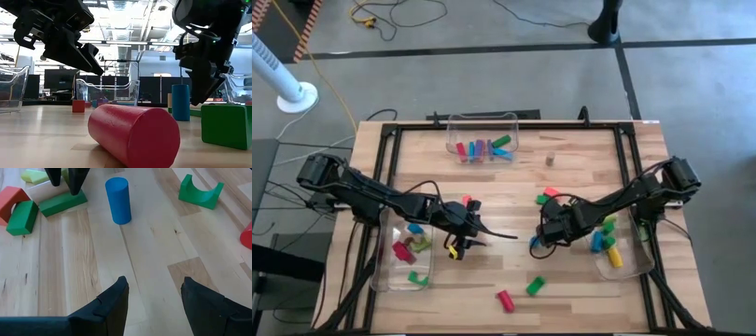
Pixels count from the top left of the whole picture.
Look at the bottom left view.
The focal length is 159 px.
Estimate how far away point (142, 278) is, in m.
0.199
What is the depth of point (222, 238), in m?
0.224
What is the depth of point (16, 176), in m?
0.327
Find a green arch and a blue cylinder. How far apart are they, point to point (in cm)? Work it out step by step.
Green arch: at (200, 191), depth ≈ 26.2 cm
Blue cylinder: at (117, 199), depth ≈ 20.5 cm
Gap across the image ≈ 13.4 cm
Depth gap = 26.2 - 20.5 = 5.7 cm
Total distance = sqrt(gap across the image^2 + depth gap^2) = sqrt(13.4^2 + 5.7^2) = 14.6 cm
